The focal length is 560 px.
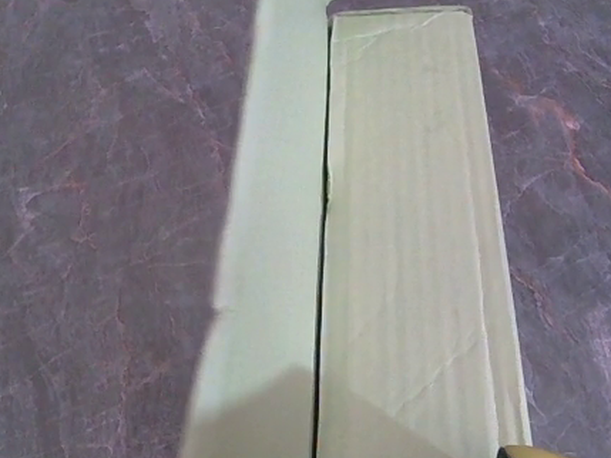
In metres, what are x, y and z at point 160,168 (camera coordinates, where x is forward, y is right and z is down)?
(0.273, -0.068, -0.028)

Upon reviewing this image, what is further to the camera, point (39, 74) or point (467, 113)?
point (39, 74)

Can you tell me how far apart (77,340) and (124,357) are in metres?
0.022

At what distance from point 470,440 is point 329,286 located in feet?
0.126

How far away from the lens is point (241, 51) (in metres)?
0.312

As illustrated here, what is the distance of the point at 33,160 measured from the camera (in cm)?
28.6

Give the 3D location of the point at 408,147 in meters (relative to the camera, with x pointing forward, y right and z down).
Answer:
(0.125, 0.023, -0.018)

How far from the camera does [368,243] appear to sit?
0.375 ft

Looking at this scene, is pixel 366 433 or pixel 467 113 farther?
pixel 467 113

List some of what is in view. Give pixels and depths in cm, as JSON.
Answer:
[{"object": "paper box", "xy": [405, 215], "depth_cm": 11.7}]

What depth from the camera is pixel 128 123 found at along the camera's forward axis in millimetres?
292

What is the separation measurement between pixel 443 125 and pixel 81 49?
0.264 metres

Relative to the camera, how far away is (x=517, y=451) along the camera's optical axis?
0.080 meters

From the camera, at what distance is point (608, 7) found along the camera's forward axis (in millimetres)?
299

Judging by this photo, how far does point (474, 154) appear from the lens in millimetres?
123

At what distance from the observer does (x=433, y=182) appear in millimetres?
120

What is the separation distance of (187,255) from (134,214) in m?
0.035

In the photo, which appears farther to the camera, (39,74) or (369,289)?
(39,74)
